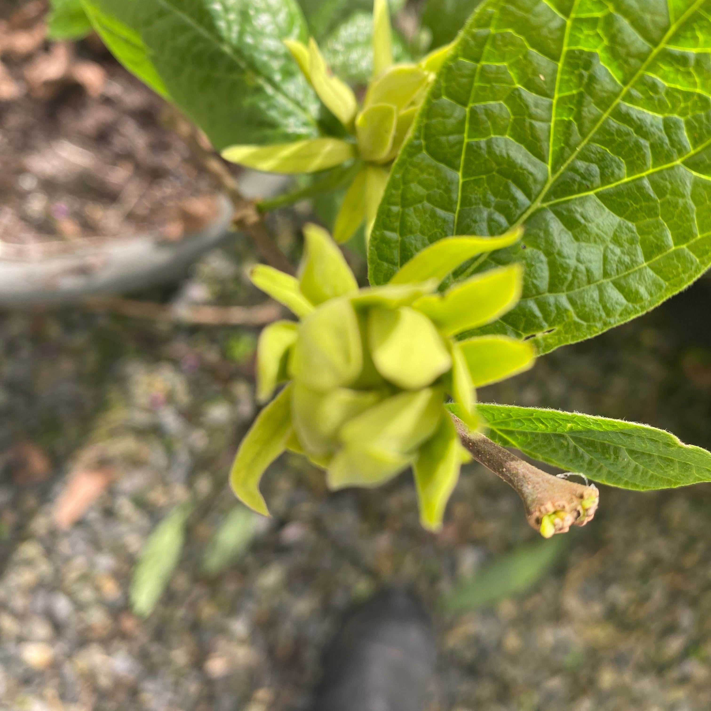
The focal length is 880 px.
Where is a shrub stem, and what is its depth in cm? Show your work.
Pixel: (534, 486)
Opposite edges: (452, 418), (586, 522)
Span in the image = √((586 − 452)² + (522 − 418)²) = 170 px
True span ≈ 2.5 cm
Distance from the camera = focal length × true span / span in the image = 880 × 2.5 / 170 = 12.9 cm
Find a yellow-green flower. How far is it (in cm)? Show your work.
Pixel: (377, 367)
Opposite edges: (232, 483), (520, 233)
Span in the image = √((520 − 232)² + (483 − 233)²) = 381 px
True span ≈ 5.1 cm
Distance from the camera = focal length × true span / span in the image = 880 × 5.1 / 381 = 11.8 cm
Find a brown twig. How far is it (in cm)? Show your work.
Pixel: (188, 312)
Opposite edges: (85, 305), (279, 316)
Span in the image = √((279 − 85)² + (316 − 305)²) = 194 px
True span ≈ 8.7 cm
Distance from the camera = focal length × true span / span in the image = 880 × 8.7 / 194 = 39.5 cm
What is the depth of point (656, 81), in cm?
12.6
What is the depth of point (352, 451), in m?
0.111
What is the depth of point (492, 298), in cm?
11.5
